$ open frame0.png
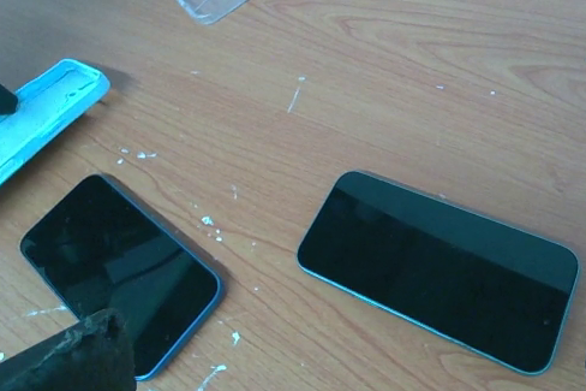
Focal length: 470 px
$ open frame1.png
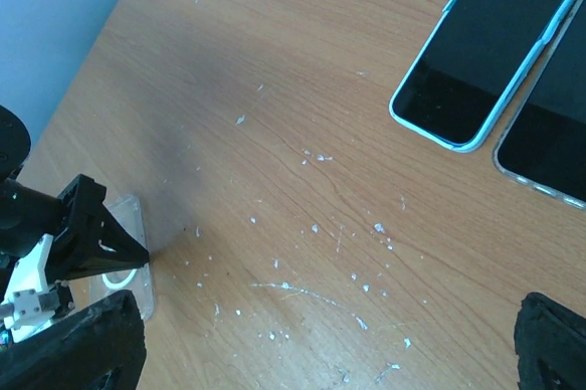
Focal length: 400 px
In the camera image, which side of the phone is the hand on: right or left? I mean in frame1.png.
left

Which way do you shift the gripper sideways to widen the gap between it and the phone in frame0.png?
left

